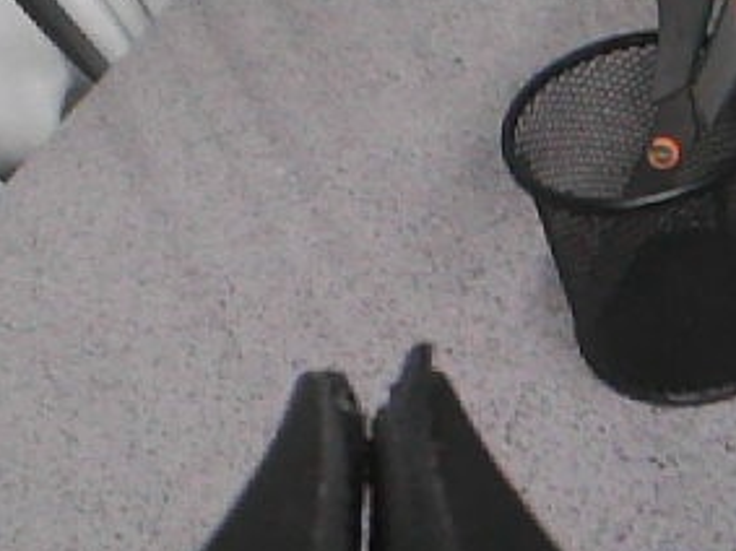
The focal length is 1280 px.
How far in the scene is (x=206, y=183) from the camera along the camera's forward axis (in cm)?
65.7

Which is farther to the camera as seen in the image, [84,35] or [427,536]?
[84,35]

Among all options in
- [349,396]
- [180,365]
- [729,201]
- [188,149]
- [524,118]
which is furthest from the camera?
[188,149]

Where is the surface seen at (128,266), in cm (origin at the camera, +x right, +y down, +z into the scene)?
(-11.7, -0.5, 63.2)

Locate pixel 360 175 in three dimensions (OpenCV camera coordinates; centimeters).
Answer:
(-0.4, -4.8, 61.3)

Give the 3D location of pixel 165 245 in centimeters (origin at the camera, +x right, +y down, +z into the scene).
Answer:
(-10.0, -1.5, 63.3)

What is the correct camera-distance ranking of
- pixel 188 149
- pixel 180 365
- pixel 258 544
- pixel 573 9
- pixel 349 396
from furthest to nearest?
pixel 188 149 > pixel 573 9 > pixel 180 365 > pixel 349 396 > pixel 258 544

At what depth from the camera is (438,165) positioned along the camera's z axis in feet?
1.955

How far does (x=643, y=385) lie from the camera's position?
0.451 meters

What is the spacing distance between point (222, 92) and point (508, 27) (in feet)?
0.552

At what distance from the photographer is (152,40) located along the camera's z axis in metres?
0.787

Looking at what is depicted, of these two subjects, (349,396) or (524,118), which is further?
(524,118)

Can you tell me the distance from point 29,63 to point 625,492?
0.503 metres

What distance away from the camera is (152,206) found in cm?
66.0

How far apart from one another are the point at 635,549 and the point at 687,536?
1.7 cm

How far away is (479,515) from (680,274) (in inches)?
13.28

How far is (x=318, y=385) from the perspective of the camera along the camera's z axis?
0.107m

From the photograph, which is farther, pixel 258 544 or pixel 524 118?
pixel 524 118

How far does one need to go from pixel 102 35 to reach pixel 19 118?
0.245ft

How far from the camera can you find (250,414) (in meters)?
0.529

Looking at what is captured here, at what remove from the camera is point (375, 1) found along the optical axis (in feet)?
2.364

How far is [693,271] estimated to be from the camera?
41.4cm

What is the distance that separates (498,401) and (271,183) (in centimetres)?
20.2
